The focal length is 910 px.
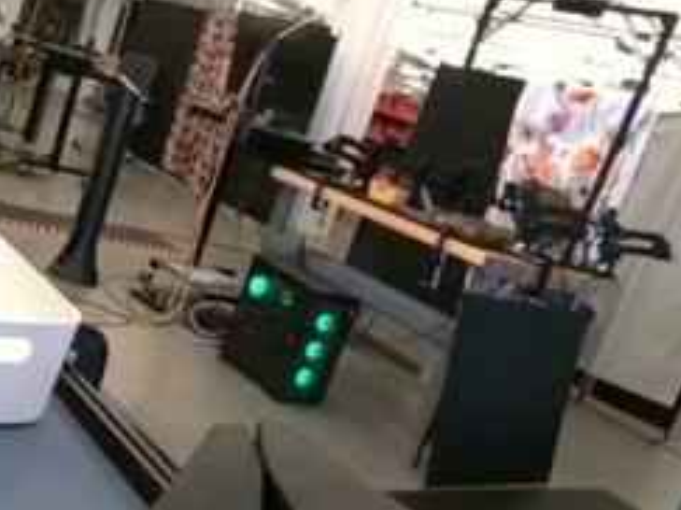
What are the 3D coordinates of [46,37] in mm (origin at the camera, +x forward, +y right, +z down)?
(5228, -1723, -1286)

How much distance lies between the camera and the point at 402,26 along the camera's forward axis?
547.2cm

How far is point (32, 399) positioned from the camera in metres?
0.60

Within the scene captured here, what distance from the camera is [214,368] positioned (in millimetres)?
3855

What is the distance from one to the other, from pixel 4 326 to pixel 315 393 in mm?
3373

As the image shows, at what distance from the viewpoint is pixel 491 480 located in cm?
371.7

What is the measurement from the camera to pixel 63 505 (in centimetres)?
52.1

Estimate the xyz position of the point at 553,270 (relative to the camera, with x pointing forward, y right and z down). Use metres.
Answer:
(3.825, 0.804, 0.068)

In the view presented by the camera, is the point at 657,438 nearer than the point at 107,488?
No

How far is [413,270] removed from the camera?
3991mm

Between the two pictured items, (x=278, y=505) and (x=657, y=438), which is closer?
(x=278, y=505)

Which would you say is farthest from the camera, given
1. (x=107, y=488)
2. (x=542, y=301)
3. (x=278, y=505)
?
(x=542, y=301)

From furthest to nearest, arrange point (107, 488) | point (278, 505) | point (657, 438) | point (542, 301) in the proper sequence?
point (657, 438)
point (542, 301)
point (107, 488)
point (278, 505)

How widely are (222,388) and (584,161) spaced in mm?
2152

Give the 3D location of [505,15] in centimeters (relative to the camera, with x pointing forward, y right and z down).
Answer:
(526.8, 84.2, -127.2)

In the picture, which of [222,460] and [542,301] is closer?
[222,460]

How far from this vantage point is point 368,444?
143.20 inches

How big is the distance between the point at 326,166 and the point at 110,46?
79.31 inches

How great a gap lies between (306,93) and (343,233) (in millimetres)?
1106

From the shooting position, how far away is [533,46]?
523.0 centimetres

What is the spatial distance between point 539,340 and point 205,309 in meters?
1.55

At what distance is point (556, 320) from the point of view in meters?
3.84
